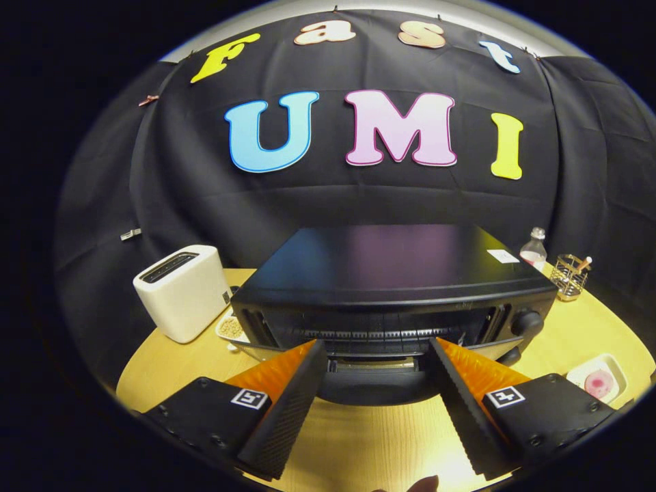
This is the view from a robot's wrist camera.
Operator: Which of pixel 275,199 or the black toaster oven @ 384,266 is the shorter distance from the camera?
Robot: black toaster oven @ 384,266
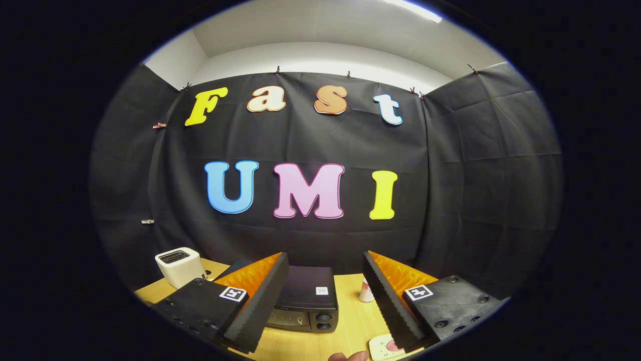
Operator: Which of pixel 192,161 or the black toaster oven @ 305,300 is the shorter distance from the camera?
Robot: black toaster oven @ 305,300
